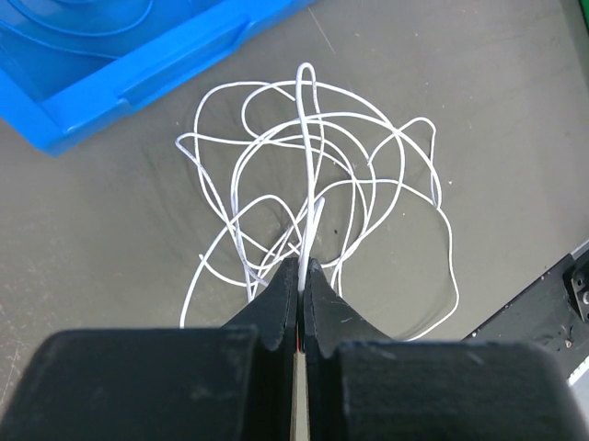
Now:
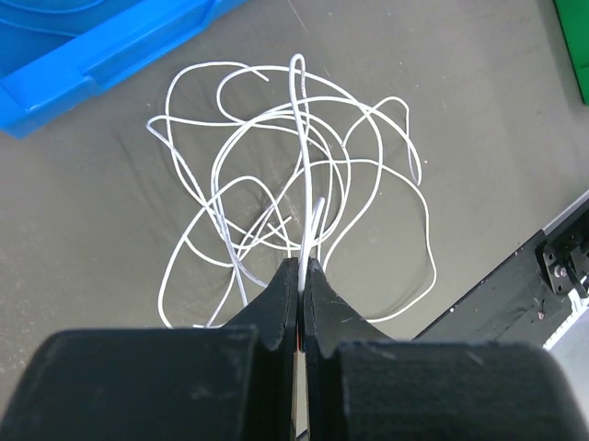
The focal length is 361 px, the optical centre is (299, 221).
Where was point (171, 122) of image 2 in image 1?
[199, 140]
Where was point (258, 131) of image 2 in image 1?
[282, 150]
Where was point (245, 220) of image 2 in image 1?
[267, 238]
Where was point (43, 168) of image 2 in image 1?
[74, 184]
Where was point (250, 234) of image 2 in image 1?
[272, 253]
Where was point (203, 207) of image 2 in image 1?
[226, 225]
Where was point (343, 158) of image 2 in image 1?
[369, 178]
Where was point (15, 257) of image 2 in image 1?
[44, 270]
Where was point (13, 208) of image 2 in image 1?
[44, 221]
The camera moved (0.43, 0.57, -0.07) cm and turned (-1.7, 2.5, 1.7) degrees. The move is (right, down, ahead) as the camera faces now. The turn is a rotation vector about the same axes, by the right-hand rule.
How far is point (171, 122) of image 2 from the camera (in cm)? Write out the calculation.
Match in image 1: (199, 140)
Lens distortion: small
Without the rotation = (199, 140) rotated by (1.7, -2.5, -1.7) degrees = (178, 131)
Disparity in y = 131 - 122 = 9 px, too small to triangulate
Estimated depth ≈ 21.8 cm
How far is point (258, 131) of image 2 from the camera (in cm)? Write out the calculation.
Match in image 1: (282, 150)
Lens distortion: small
Without the rotation = (282, 150) rotated by (1.7, -2.5, -1.7) degrees = (264, 139)
Disparity in y = 139 - 131 = 8 px, too small to triangulate
Estimated depth ≈ 24.2 cm
